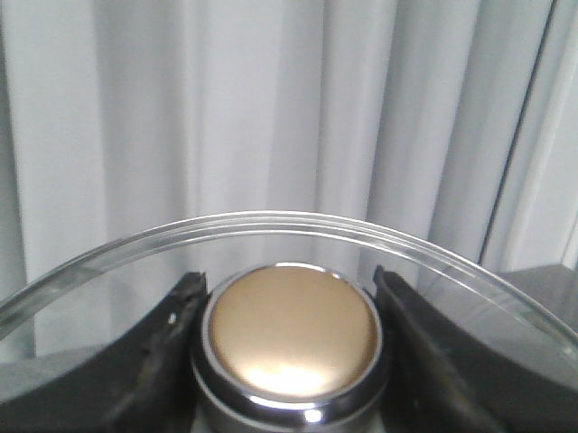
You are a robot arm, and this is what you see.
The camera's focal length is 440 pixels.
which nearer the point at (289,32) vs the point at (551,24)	The point at (289,32).
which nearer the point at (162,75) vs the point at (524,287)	The point at (162,75).
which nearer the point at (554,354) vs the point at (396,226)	The point at (554,354).
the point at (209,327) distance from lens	9.2 centimeters.
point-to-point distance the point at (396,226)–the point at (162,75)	37.7 centimeters.
